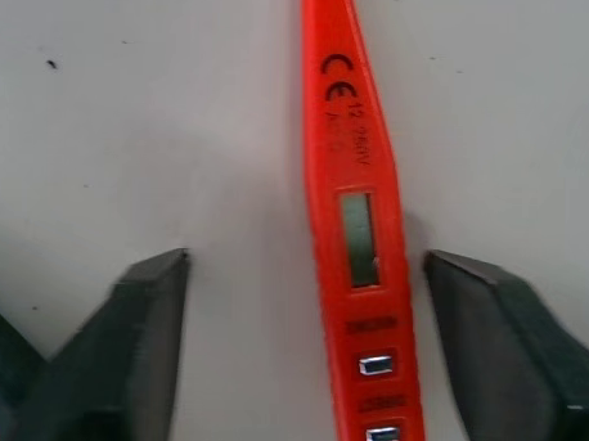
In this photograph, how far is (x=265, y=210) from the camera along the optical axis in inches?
4.03

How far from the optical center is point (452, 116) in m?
0.103

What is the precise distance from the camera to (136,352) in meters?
0.070

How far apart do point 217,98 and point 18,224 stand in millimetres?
48

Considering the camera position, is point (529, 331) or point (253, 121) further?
point (253, 121)

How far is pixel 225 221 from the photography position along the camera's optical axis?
0.102m

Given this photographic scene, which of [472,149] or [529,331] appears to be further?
[472,149]

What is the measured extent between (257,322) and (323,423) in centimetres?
2.8

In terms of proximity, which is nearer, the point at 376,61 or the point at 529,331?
the point at 529,331

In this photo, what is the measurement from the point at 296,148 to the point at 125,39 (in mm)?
39

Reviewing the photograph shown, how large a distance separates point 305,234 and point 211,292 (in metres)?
0.023

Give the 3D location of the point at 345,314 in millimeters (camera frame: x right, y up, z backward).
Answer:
(9, -17, -93)

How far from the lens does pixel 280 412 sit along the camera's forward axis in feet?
0.357

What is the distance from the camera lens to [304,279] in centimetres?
10.5

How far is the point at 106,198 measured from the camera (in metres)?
0.101

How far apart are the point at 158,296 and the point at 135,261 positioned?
0.065 feet

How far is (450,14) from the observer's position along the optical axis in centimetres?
10.0

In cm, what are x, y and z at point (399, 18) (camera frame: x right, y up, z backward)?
(2.0, 3.8, -9.9)

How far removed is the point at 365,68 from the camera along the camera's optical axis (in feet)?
0.295

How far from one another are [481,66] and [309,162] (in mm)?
41

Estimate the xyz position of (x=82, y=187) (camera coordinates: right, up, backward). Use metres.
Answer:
(-0.042, 0.007, -0.100)
